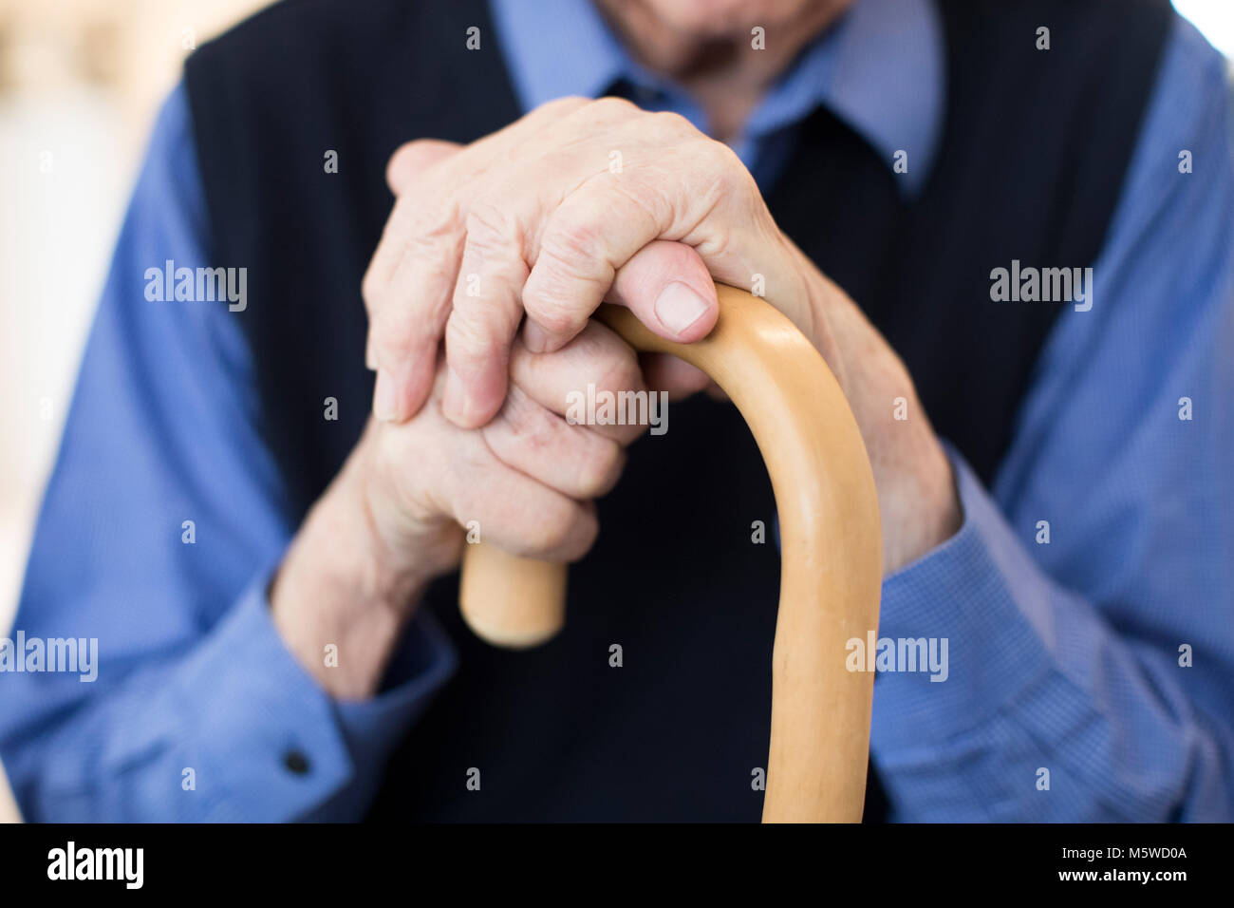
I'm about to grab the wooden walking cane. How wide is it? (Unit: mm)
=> 106mm.
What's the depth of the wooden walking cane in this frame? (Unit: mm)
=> 402mm.
